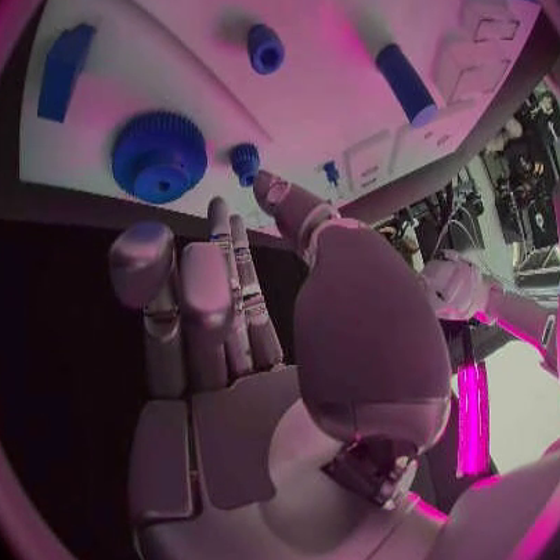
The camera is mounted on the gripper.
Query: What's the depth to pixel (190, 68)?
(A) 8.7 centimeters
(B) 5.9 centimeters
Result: (B)
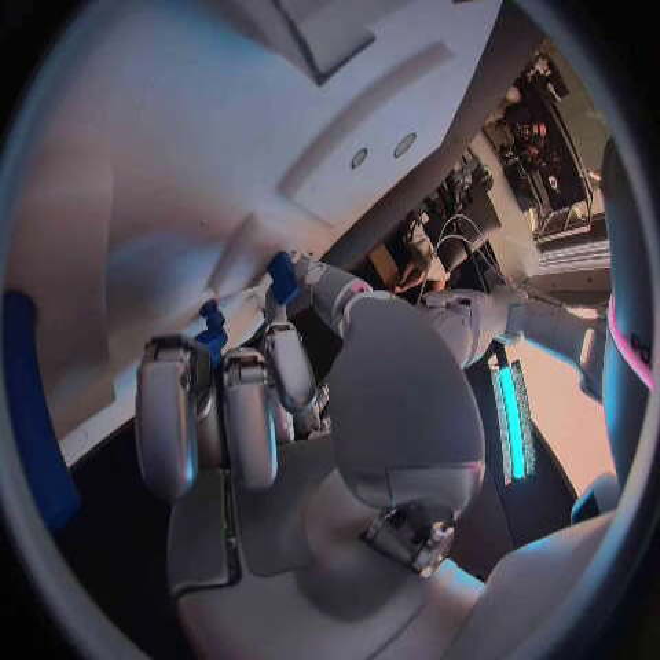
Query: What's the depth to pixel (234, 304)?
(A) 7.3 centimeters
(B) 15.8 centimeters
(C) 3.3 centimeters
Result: (B)
